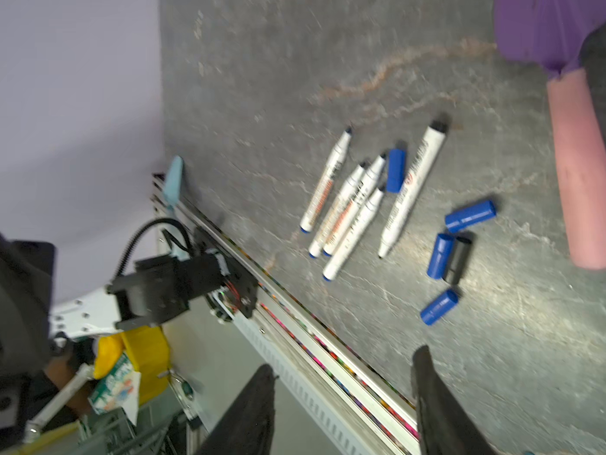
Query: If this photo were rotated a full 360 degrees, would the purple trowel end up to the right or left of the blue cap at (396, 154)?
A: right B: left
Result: A
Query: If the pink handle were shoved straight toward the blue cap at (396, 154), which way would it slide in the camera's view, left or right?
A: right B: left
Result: B
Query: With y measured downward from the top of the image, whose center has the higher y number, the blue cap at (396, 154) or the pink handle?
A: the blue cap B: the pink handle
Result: B
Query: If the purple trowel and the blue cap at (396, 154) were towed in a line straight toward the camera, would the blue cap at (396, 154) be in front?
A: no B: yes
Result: A
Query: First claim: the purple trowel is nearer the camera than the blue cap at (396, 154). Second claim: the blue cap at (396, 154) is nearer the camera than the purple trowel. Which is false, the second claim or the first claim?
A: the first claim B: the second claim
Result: B
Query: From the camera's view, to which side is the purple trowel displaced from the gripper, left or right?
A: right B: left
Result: A
